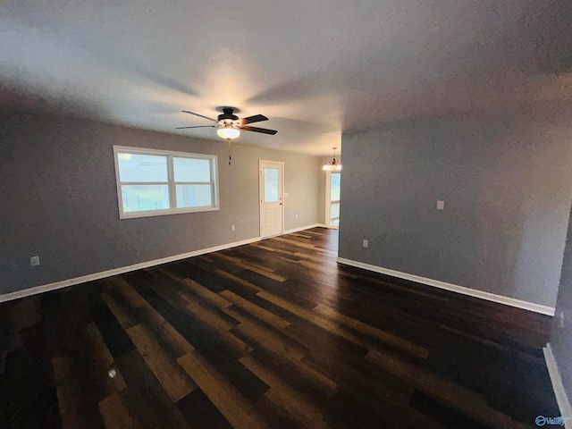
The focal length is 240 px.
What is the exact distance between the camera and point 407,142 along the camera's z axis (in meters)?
3.71

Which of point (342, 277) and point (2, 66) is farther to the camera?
point (342, 277)

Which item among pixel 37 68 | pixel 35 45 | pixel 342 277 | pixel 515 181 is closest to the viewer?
pixel 35 45

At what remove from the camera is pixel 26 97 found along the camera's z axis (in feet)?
8.43

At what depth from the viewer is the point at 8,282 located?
317 cm

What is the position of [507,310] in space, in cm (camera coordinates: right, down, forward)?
(267, 116, 292)

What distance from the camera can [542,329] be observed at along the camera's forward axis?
2.53 meters

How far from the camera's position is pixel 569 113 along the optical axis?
2.62 metres

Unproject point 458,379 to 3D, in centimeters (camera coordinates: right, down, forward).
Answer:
(135, 129, 189)

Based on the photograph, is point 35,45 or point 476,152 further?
point 476,152

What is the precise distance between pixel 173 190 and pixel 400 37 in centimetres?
437

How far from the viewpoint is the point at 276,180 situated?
675 centimetres

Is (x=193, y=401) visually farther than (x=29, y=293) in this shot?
No

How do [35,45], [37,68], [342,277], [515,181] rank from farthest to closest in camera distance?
[342,277], [515,181], [37,68], [35,45]

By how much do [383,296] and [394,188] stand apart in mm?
1717

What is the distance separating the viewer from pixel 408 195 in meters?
3.77

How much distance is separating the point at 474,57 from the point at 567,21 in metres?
0.47

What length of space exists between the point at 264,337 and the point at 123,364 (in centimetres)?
120

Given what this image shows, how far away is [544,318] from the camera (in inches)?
108

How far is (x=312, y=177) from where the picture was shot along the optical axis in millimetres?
7887

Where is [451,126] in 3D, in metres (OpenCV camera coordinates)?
(2.26, -1.20, 3.30)

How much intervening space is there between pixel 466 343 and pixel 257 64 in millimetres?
3118

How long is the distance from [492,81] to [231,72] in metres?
2.28
